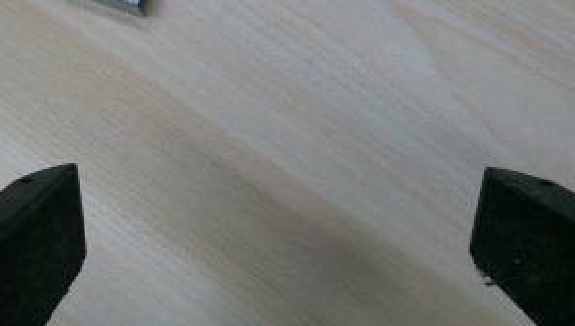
Estimate the camera's range to the surface at (x=274, y=148). No need to be exact.
=> 14 centimeters, roughly.
Compute the depth of the surface at (x=441, y=123) in camera coordinates. No need to be exact.
=> About 14 centimeters.
Q: distance between the surface at (x=441, y=123) and the surface at (x=325, y=88)? No need to be exact.
=> Somewhere around 4 centimeters.
I want to know how far the surface at (x=214, y=51) is from the camera. No need to be exact.
=> That's 14 centimeters.
What is the distance between the surface at (x=290, y=284) and the surface at (x=311, y=39), measured point to point? No need to be exact.
=> Roughly 8 centimeters.
At what distance from the camera does the surface at (x=311, y=39) appear? No need to be exact.
=> Looks like 15 centimeters.
What's the z-distance of the surface at (x=525, y=138) from the camera? No need to be exact.
=> Maybe 14 centimeters.
Range to the surface at (x=290, y=284)? No need to be exact.
=> It's roughly 14 centimeters from the lens.
